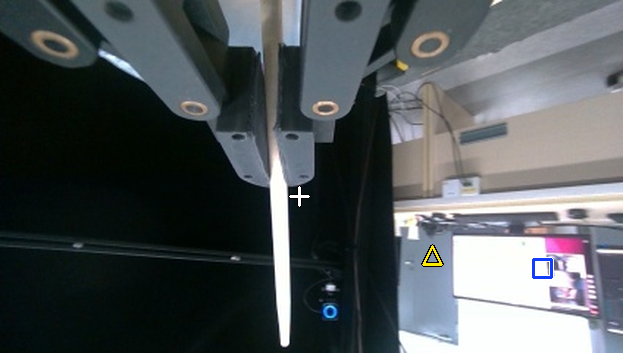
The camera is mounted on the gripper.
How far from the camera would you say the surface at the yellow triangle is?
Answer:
4.6m
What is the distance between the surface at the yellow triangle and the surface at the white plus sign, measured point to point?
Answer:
3.7m
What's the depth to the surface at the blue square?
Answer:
1.5m
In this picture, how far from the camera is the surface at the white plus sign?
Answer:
1.5m
